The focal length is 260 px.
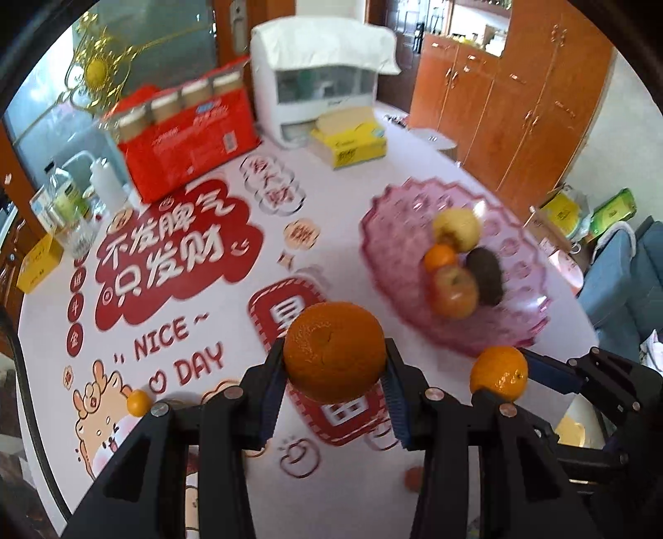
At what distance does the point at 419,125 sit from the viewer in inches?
72.00

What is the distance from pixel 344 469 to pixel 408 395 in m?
0.21

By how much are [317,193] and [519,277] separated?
1.162ft

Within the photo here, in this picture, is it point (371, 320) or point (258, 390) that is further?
point (371, 320)

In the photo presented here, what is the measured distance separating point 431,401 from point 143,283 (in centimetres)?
40.9

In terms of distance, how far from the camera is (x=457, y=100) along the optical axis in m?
1.37

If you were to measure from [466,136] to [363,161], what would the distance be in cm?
163.0

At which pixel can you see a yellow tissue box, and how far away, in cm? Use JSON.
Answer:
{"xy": [348, 141], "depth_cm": 43.4}

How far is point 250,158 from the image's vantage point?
0.49m

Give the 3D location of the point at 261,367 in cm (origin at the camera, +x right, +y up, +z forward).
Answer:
(-2.7, -3.4, 9.5)

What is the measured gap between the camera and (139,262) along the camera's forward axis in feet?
1.11

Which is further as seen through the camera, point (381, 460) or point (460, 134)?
point (460, 134)

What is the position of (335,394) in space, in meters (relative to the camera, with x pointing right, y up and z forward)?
(0.002, -0.044, 0.093)

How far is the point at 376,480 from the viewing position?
8.03 inches

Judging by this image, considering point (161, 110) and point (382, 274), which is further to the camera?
point (161, 110)

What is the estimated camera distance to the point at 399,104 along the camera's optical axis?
93.81 inches

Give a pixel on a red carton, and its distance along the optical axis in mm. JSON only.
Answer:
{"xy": [187, 137], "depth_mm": 371}

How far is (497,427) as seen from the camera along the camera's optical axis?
5.7 centimetres

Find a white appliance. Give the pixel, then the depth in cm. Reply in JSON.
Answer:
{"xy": [319, 83], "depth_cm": 40.5}

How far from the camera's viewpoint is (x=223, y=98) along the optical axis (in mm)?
368
